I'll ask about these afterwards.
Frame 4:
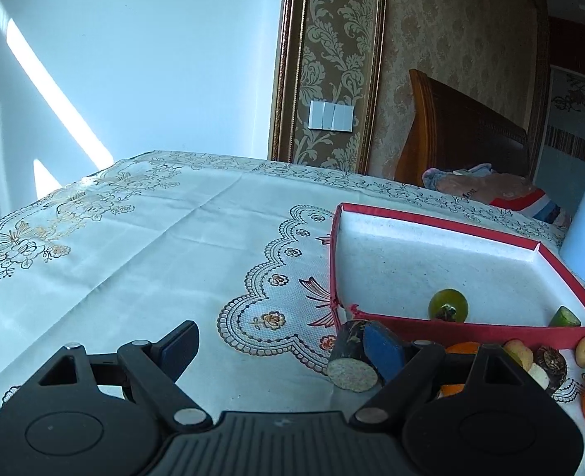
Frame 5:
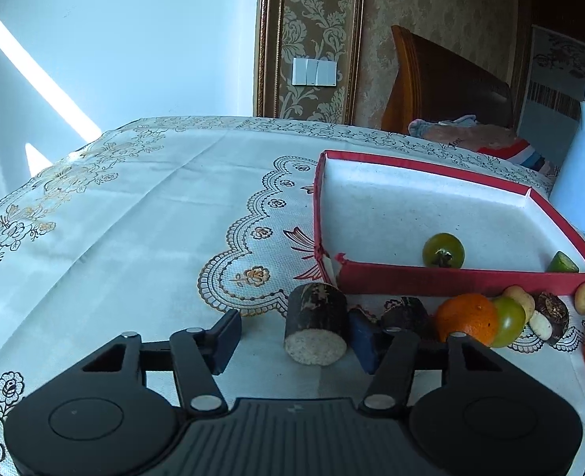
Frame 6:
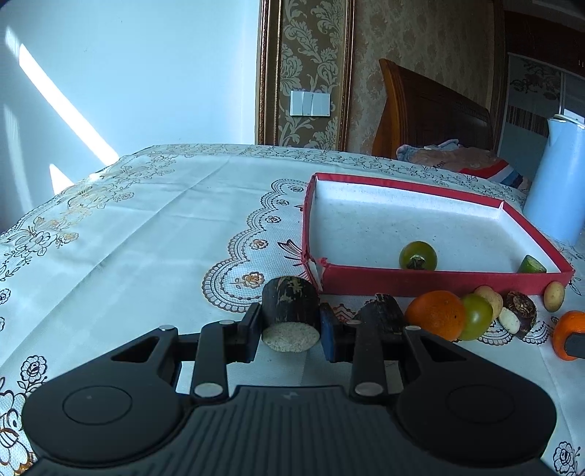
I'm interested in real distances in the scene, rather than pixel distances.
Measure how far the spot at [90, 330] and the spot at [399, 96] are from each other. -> Looks like 129.8 cm.
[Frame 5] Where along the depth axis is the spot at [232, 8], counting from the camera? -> The depth is 62.7 cm.
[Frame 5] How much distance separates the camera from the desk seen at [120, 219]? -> The depth is 24.9 cm.
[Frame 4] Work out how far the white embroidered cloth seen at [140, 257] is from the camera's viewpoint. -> 27.0 cm.
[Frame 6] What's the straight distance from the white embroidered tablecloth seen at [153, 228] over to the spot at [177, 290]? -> Best guess: 11.4 cm.
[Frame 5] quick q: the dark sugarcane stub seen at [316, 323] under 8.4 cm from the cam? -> no
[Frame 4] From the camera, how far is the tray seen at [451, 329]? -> The depth is 18.7 cm.
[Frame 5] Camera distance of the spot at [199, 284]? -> Around 19.1 cm.
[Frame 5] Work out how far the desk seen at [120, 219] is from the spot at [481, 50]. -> Just about 224.5 cm.
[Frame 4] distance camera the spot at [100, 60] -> It's roughly 57.8 cm from the lens.
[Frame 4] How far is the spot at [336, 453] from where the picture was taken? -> Close to 4.8 cm.
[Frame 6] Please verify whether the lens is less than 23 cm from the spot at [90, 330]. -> yes
